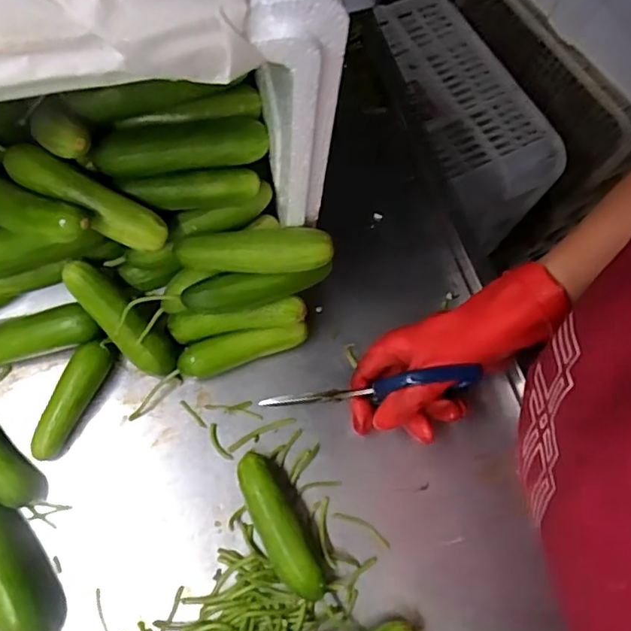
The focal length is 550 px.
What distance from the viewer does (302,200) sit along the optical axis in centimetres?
36.8

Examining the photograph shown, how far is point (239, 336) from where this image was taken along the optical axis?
44.7cm

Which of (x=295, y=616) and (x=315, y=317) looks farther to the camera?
(x=315, y=317)

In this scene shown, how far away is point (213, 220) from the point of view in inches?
16.26

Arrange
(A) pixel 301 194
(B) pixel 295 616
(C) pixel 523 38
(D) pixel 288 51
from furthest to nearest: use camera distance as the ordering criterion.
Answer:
(C) pixel 523 38 > (B) pixel 295 616 > (A) pixel 301 194 > (D) pixel 288 51

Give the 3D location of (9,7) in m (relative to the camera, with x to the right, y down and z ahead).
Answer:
(-0.127, -0.128, 0.212)

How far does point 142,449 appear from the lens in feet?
1.467

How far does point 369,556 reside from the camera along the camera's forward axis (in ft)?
1.424

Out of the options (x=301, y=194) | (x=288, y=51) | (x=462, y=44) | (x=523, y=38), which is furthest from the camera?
(x=523, y=38)

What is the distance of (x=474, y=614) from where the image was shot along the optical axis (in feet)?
1.410

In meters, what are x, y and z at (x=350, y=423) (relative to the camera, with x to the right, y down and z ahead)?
(0.027, 0.089, 0.460)

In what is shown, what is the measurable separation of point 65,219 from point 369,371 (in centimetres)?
25.2

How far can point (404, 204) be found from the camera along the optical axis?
53.1 cm

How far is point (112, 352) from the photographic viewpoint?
44.9cm

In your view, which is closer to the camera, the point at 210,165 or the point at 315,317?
the point at 210,165

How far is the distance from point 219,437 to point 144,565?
0.115 m

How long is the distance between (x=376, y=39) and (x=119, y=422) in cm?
46.2

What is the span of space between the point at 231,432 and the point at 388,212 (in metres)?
0.250

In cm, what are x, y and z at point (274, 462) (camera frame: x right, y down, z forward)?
(-3.6, 12.1, 45.1)

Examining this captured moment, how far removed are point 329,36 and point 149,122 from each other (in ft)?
0.623

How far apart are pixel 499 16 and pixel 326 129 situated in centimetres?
84.8

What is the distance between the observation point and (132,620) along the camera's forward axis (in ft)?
1.323

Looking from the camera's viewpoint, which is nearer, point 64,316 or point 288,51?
point 288,51
